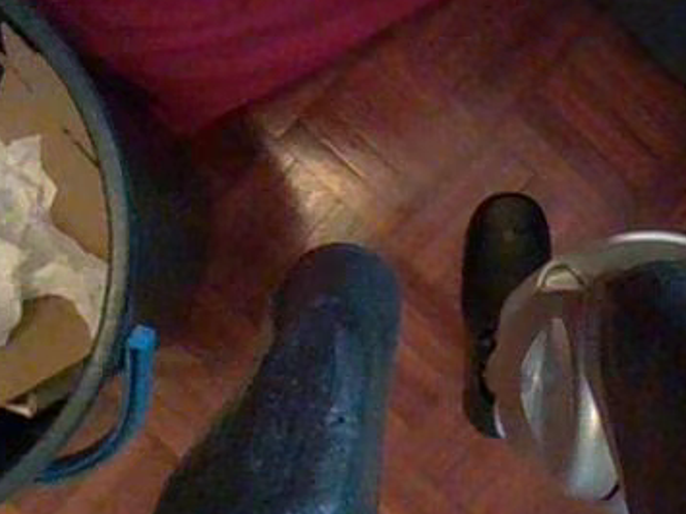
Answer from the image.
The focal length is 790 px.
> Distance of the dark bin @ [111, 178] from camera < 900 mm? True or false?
true
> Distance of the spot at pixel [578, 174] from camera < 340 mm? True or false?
false
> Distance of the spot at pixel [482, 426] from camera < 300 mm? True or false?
false
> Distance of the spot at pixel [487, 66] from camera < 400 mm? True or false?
false
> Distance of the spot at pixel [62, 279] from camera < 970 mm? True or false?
true
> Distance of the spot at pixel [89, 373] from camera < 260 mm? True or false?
false
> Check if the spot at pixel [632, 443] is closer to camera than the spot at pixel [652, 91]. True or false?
true
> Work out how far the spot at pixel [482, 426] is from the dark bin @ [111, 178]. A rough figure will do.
369 mm
